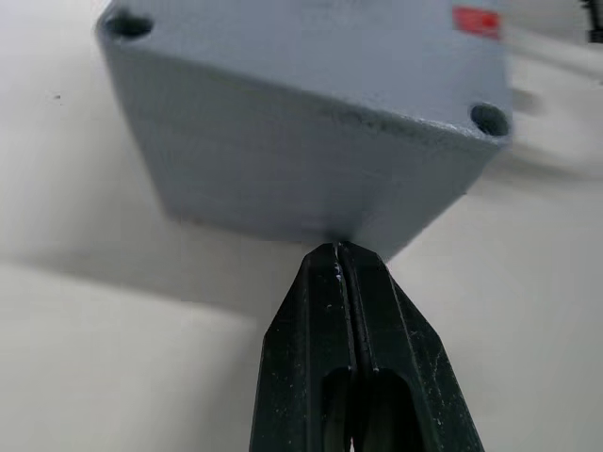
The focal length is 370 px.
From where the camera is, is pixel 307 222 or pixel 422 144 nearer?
pixel 422 144

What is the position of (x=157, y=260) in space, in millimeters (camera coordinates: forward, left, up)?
(101, 39, -10)

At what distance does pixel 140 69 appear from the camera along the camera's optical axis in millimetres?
58

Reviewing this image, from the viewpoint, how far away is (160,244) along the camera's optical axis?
10.3cm

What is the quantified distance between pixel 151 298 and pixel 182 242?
0.017 meters

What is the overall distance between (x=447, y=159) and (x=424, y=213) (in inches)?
0.63

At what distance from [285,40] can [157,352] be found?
0.076 meters

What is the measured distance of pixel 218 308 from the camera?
0.097 metres

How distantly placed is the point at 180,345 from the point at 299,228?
0.136ft

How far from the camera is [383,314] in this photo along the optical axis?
0.214 ft

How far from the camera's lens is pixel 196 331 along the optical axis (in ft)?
0.308

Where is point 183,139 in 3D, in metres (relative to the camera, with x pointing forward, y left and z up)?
(0.069, 0.022, 0.016)

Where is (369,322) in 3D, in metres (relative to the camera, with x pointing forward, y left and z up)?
(0.064, -0.012, -0.017)

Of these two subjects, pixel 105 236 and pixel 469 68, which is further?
pixel 105 236

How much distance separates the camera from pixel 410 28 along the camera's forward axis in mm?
70

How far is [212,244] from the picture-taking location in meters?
0.105

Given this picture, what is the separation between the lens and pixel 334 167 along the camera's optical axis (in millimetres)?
71

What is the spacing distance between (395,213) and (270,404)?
4.6 centimetres

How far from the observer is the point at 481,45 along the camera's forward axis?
7.1cm

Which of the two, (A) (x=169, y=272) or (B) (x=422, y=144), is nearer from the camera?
(B) (x=422, y=144)
